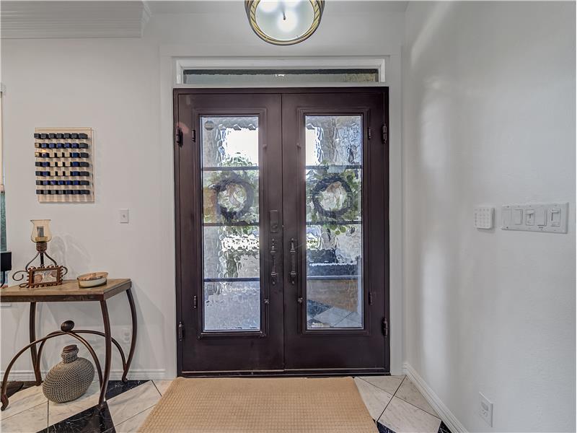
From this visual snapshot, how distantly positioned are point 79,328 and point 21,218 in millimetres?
953

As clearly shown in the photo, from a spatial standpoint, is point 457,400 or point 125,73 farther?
point 125,73

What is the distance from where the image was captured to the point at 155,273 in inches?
90.0

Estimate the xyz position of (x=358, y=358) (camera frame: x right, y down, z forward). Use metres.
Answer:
(0.54, 1.10, 2.30)

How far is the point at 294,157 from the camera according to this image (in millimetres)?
2270

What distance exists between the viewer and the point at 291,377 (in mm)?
2258

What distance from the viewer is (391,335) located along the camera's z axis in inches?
90.6

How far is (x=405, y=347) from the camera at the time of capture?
2.30 meters

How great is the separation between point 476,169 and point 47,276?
2.81 m

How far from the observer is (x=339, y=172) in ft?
7.52

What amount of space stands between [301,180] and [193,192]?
32.8 inches

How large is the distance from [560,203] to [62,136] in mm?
2981

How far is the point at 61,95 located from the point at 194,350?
219cm

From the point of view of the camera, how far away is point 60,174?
2248 millimetres

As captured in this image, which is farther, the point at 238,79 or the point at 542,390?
the point at 238,79

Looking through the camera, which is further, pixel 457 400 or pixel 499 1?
pixel 457 400

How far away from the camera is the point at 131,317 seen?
2.27m

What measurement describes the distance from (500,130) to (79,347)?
3074 mm

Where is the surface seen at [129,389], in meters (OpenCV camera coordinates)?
(-1.15, 1.25, 2.13)

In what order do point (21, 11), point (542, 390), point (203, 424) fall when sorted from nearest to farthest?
point (542, 390) → point (203, 424) → point (21, 11)

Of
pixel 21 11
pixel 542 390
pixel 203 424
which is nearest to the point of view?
pixel 542 390

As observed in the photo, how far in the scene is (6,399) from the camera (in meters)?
1.96

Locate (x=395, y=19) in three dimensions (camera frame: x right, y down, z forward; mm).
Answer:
(819, -1503, 2264)
